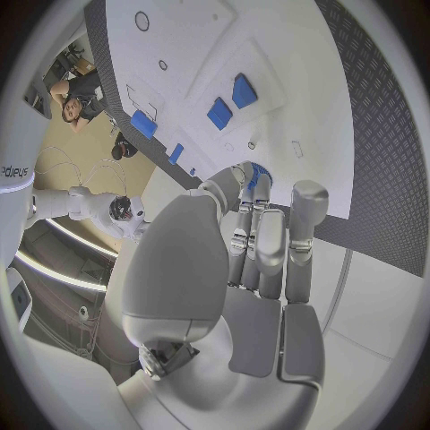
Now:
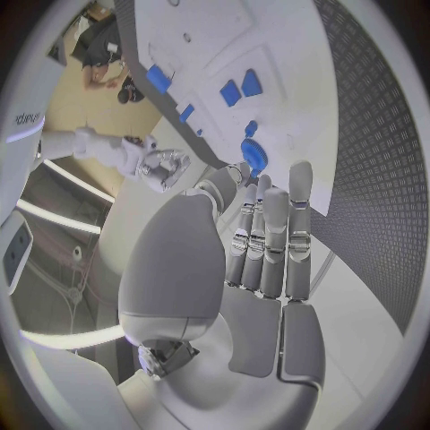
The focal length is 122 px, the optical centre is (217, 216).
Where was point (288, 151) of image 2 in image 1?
[296, 162]
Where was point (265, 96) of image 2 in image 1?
[261, 102]
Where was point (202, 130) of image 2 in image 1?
[195, 168]
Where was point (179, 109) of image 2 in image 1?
[168, 152]
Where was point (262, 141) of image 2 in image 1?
[263, 159]
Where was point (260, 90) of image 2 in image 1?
[254, 97]
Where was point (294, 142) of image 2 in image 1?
[302, 148]
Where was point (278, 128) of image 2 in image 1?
[280, 138]
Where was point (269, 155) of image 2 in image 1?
[273, 174]
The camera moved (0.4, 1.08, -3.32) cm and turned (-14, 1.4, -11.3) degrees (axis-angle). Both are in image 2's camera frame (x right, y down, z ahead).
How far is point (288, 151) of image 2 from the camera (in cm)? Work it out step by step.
Same point in image 1: (296, 162)
Lens distortion: too large to triangulate
Estimated depth ≈ 14.7 cm
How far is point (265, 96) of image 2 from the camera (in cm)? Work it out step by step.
Same point in image 1: (261, 102)
Lens distortion: too large to triangulate
Estimated depth ≈ 10.2 cm
